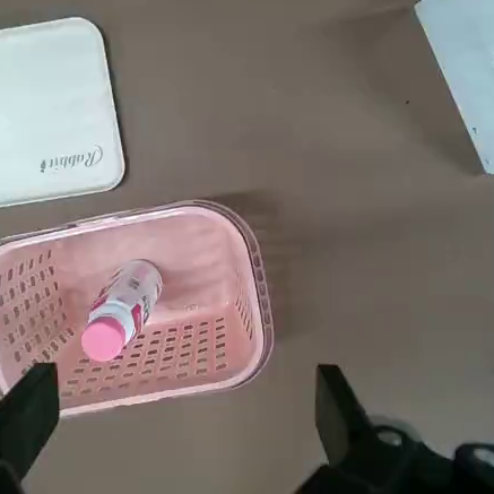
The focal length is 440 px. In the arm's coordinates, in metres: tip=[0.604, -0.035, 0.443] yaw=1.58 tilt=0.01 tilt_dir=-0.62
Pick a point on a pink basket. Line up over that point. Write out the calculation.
Pink basket: at (247, 302)
Spot straight below the gripper: (215, 221)
Offset right in the picture ≈ 0.036 m
Offset up in the picture ≈ -0.071 m
Picture right, in the arm's axes = (cos(yaw), sin(yaw)) = (cos(1.58), sin(1.58)) = (-0.009, 1.000)
Picture up, in the arm's axes = (-sin(yaw), cos(yaw)) = (-1.000, -0.009)
Move = offset right × picture right + offset up × picture up = 0.036 × (-0.009, 1.000) + (-0.071) × (-1.000, -0.009) = (0.071, 0.037) m
New position = tip + move = (0.604, -0.035) + (0.071, 0.037) = (0.675, 0.002) m
Distance to move = √(0.071² + 0.037²) = 0.080 m
Lined up before moving (within 0.02 m)? 0.080 ≥ 0.02, so no
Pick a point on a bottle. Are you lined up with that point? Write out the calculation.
Bottle: at (121, 311)
Spot straight below the gripper: (215, 221)
Offset right in the picture ≈ -0.090 m
Offset up in the picture ≈ -0.068 m
Picture right, in the arm's axes = (cos(yaw), sin(yaw)) = (cos(1.58), sin(1.58)) = (-0.009, 1.000)
Picture up, in the arm's axes = (-sin(yaw), cos(yaw)) = (-1.000, -0.009)
Move = offset right × picture right + offset up × picture up = -0.090 × (-0.009, 1.000) + (-0.068) × (-1.000, -0.009) = (0.069, -0.089) m
New position = tip + move = (0.604, -0.035) + (0.069, -0.089) = (0.673, -0.124) m
Distance to move = √(0.069² + (-0.089)²) = 0.113 m
Lined up (within 0.02 m)? 0.113 ≥ 0.02, so no
